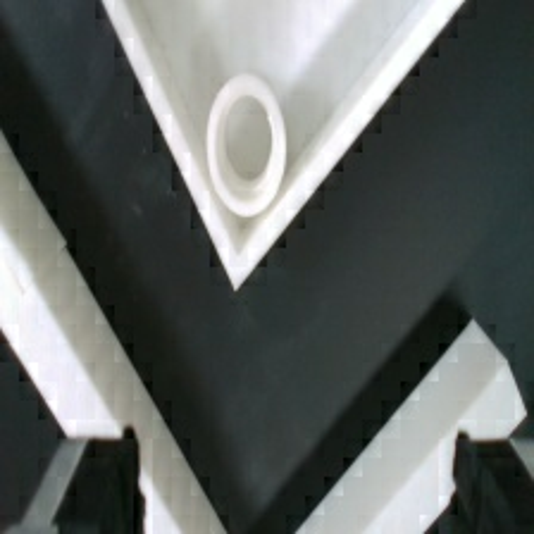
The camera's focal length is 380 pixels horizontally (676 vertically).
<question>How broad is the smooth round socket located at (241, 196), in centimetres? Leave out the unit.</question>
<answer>3.2</answer>
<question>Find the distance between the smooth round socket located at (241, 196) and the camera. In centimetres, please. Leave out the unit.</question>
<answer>16.1</answer>
